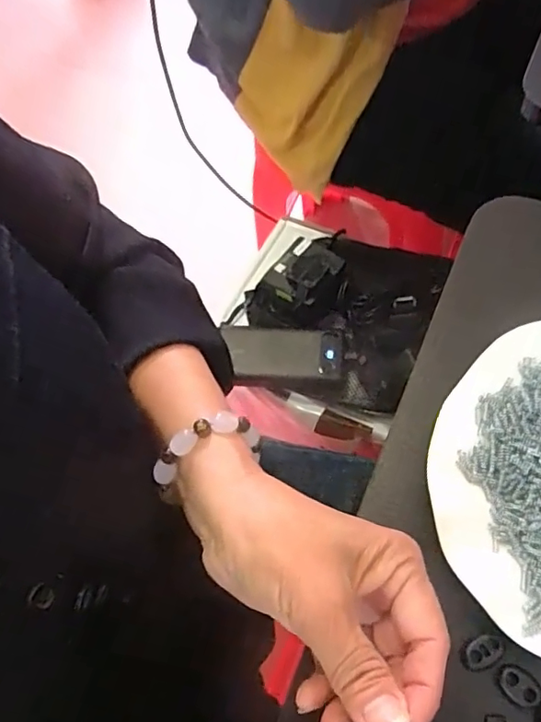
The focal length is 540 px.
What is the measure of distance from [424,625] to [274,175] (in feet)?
2.69

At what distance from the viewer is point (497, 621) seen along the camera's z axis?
22.4cm

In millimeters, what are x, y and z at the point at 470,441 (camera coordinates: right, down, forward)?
(106, 46, 269)

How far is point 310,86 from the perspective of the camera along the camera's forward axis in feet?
2.26

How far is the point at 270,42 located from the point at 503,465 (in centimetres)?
60.0

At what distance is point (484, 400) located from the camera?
11.00 inches

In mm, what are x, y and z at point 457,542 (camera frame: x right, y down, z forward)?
(93, 92, 246)

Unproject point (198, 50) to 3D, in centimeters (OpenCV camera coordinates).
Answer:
(-7.6, -36.0, 75.5)

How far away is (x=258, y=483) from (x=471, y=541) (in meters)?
0.11

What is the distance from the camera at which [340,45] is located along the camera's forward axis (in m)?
0.62

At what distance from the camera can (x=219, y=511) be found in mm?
220

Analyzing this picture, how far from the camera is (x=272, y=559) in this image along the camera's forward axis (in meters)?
0.20

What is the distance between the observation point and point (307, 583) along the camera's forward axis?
0.647 ft

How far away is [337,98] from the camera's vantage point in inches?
26.20

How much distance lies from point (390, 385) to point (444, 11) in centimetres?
45.4

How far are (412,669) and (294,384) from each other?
47.7 centimetres

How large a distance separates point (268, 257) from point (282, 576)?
636 mm

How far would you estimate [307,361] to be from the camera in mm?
659
